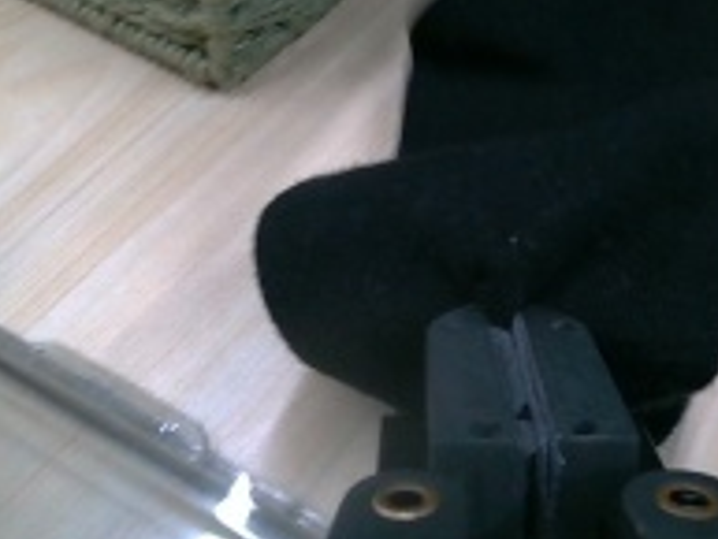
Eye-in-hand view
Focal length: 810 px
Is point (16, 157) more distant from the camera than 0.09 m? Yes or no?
yes

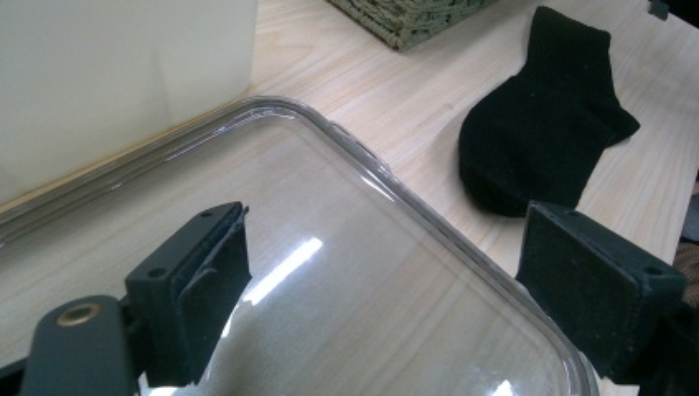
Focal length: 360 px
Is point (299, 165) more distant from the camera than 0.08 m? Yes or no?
yes

